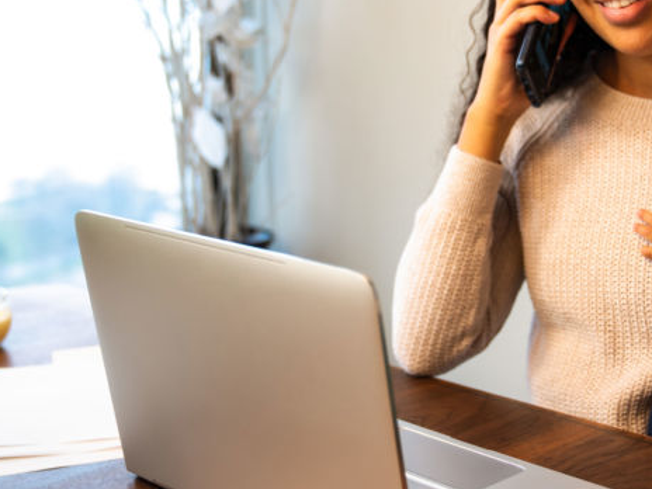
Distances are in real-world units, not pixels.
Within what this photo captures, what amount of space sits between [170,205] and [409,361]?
1794 mm

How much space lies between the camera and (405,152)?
2.69 meters

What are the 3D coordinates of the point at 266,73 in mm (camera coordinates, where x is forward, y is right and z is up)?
(3083, -161, 466)

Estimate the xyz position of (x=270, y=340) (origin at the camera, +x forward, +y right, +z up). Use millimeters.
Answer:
(779, -37, -65)

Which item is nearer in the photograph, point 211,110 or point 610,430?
point 610,430

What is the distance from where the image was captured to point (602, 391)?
51.9 inches

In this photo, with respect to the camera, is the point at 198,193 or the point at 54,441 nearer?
the point at 54,441

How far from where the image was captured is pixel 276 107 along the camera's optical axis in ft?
10.1

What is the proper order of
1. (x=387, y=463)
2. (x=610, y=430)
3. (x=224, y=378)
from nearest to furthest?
(x=387, y=463)
(x=224, y=378)
(x=610, y=430)

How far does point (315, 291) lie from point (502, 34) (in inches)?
28.2

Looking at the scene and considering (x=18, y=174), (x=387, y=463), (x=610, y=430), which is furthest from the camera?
(x=18, y=174)

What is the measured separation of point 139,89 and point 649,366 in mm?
1908

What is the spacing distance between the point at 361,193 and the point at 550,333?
1.49 meters

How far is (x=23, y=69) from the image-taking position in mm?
2682

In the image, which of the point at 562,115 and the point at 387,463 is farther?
the point at 562,115

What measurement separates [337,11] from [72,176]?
30.3 inches

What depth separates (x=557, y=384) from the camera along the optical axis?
4.49ft

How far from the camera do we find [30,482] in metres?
1.01

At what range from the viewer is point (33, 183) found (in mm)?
2763

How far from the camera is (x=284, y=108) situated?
3.06 m

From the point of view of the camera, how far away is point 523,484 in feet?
2.95

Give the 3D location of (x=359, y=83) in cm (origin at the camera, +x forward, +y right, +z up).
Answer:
(278, 8, 40)

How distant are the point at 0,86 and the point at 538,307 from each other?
1.67m
